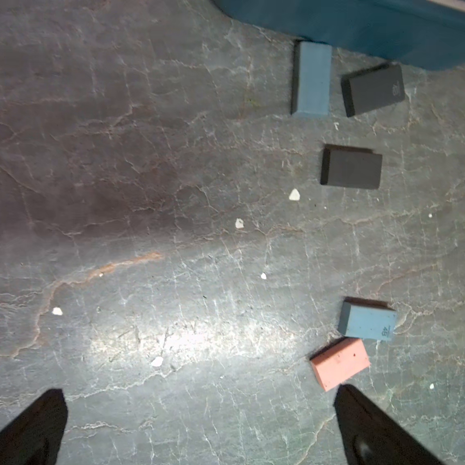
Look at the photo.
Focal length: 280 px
In the real world, the longest dimension of the salmon-pink eraser located at column 343, row 359 is about 1.8 in.
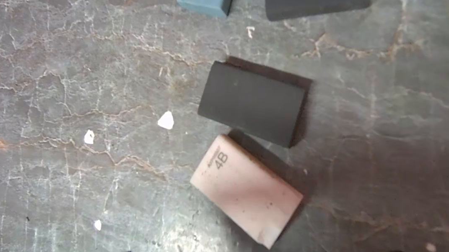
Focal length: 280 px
In the real world, the longest dimension of the pink eraser is about 1.7 in.
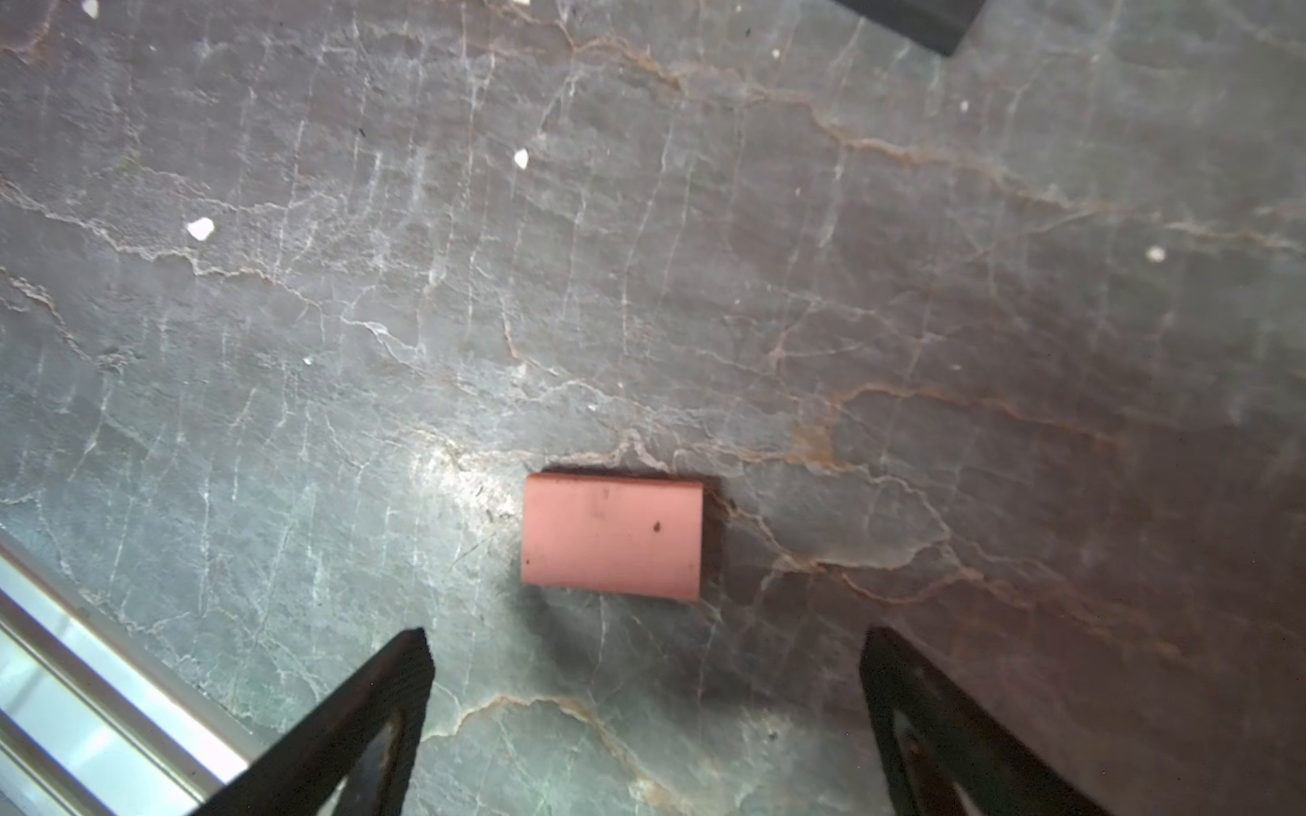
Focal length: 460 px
In the real world, the longest dimension of the pale pink eraser is about 1.7 in.
